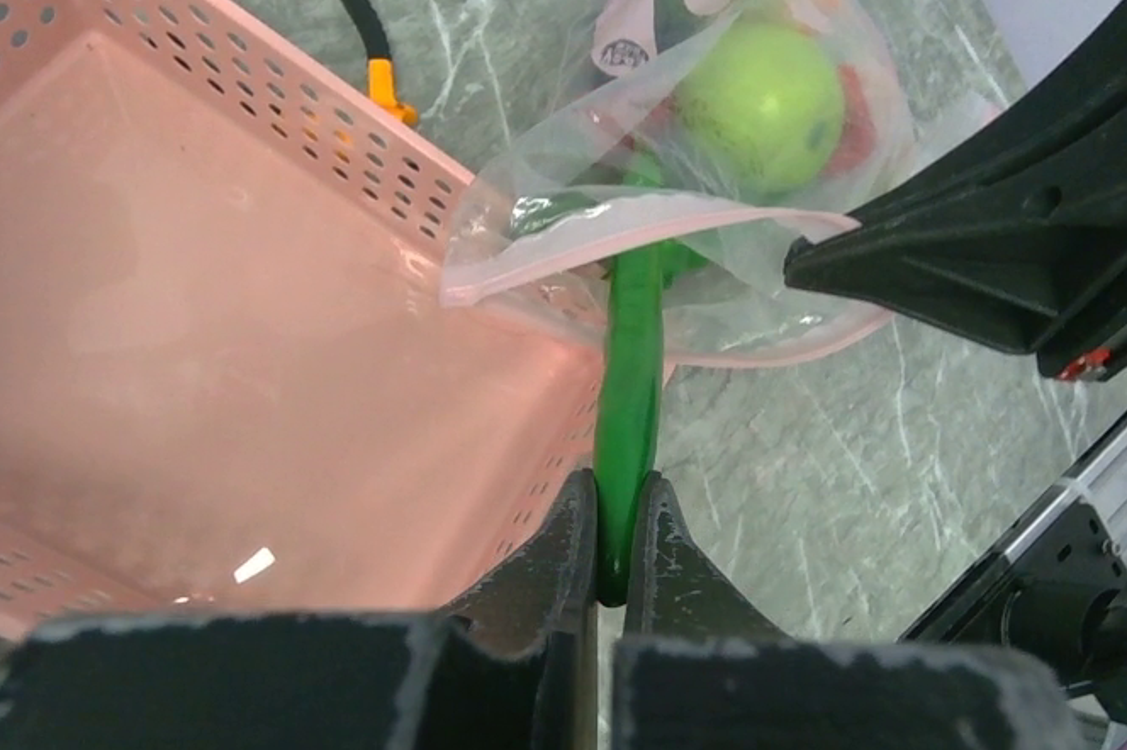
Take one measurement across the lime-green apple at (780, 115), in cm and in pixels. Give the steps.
Real size: about 5.5 cm
Opposite edges: (710, 52), (829, 159)
Size in pixels = sqrt((829 - 710)^2 + (159 - 52)^2) = 160 px
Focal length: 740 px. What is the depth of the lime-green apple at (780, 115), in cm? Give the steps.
Depth = focal length * real size / size in pixels = 740 * 5.5 / 160 = 25.4 cm
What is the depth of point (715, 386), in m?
0.412
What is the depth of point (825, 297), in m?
0.251
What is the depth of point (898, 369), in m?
0.465
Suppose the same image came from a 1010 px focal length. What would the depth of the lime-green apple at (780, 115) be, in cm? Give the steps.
Depth = focal length * real size / size in pixels = 1010 * 5.5 / 160 = 34.7 cm
